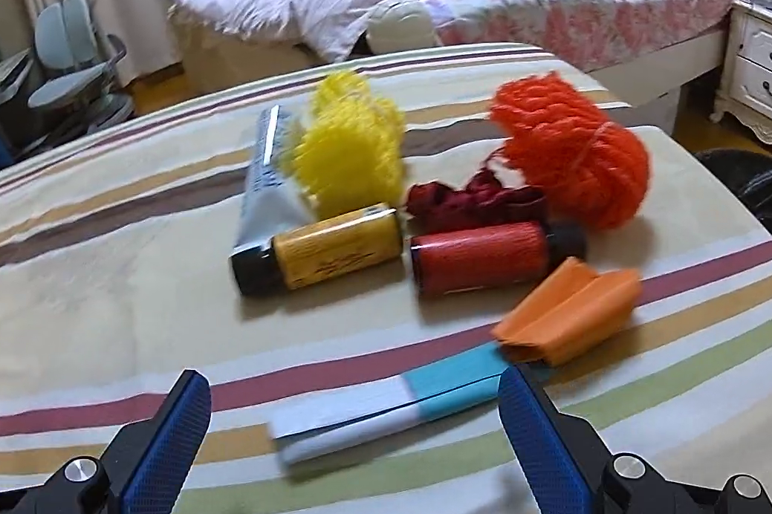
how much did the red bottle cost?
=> i can't tell its price from a photo.
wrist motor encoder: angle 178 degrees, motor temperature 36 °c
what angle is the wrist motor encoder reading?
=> 178 degrees
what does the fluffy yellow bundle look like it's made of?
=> yarn or some soft fibre
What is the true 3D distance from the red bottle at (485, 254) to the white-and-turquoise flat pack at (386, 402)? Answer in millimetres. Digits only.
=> 64
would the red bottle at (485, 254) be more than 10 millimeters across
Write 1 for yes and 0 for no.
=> 1
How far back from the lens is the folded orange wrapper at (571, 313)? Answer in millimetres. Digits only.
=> 138
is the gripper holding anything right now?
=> no, its jaws are open and it doesn't seem to be holding anything.
